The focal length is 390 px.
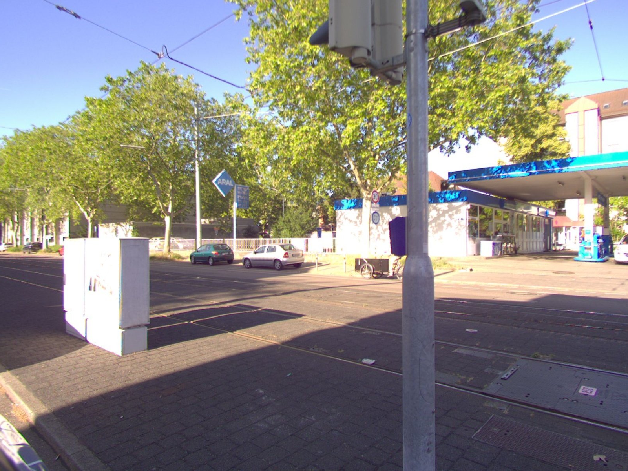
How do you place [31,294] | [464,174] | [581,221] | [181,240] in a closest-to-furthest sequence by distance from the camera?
[31,294]
[464,174]
[181,240]
[581,221]

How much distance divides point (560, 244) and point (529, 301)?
41.3m

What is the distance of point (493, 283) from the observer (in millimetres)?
14068

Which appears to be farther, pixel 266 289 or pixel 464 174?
pixel 464 174

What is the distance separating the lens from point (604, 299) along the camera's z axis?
9.46 meters

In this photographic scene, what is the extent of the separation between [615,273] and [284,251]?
14608mm

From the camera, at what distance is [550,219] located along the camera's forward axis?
40.8 metres

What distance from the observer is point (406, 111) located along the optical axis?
6.13 ft

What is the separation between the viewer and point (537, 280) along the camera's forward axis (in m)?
14.3

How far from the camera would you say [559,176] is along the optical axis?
840 inches

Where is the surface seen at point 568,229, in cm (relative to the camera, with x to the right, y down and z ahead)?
(3267, -80, 5036)

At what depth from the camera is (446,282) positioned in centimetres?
1506

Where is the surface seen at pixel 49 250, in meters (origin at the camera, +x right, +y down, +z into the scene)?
(-42.31, 2.26, 62.55)

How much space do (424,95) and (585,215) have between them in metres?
58.0

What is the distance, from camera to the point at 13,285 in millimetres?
12704

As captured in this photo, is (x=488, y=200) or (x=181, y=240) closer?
(x=488, y=200)

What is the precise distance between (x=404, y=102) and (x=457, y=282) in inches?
555

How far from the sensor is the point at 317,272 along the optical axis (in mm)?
19798

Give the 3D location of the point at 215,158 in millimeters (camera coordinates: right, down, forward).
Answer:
(-8298, -6321, 32950)

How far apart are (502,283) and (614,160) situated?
9.68m

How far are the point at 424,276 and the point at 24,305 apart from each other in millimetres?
13686

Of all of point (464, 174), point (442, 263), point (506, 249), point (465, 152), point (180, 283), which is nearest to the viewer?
point (180, 283)

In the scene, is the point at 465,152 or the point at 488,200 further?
the point at 488,200
